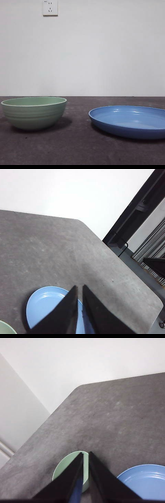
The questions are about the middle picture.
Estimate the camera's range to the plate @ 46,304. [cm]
50.3 cm
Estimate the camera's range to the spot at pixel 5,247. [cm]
59.9 cm
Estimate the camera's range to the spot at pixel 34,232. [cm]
78.2 cm
